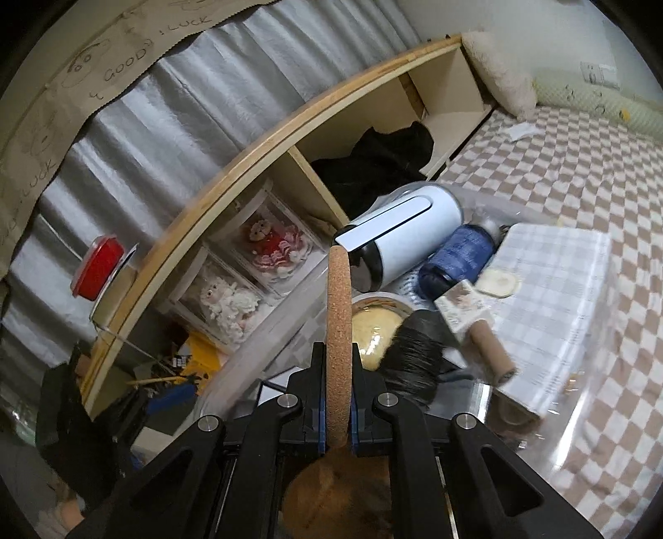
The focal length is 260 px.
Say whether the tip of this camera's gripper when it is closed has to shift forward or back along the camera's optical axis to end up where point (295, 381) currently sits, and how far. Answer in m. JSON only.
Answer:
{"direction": "back", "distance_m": 0.041}

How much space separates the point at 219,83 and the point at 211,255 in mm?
463

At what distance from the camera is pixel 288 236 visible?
53.4cm

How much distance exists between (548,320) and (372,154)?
52.1 cm

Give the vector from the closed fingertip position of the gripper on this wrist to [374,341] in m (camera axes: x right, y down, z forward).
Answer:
(0.031, 0.008, 0.068)

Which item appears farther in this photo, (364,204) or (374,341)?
(364,204)

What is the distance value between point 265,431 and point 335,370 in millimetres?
31

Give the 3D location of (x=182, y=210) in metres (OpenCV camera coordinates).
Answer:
(-0.369, -0.183, 0.528)

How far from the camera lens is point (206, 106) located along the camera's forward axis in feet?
1.539

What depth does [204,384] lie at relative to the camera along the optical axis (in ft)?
1.611

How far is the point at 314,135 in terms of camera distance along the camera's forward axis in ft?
1.972

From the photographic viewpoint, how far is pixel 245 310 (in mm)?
502

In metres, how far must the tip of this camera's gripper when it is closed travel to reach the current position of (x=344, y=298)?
0.052

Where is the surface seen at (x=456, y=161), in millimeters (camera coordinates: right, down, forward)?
(319, -321, 554)

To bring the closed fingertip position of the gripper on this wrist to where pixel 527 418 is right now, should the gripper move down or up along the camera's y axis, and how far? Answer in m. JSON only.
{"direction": "down", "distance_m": 0.046}

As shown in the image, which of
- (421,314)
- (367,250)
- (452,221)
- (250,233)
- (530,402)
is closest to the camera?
(530,402)

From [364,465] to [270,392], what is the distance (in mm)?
83

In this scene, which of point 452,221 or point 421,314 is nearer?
point 421,314

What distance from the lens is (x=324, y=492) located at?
0.433ft

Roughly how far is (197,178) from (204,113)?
0.573 ft

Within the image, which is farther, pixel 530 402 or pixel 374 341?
pixel 374 341

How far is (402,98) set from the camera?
0.711 m

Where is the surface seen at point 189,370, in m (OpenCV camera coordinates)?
(-0.309, 0.184, 0.466)

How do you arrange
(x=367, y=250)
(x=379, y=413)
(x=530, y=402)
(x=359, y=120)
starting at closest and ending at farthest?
1. (x=379, y=413)
2. (x=530, y=402)
3. (x=367, y=250)
4. (x=359, y=120)

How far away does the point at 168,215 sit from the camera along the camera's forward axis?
0.512 meters

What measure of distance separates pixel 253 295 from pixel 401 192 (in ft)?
1.223

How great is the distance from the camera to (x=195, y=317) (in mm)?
427
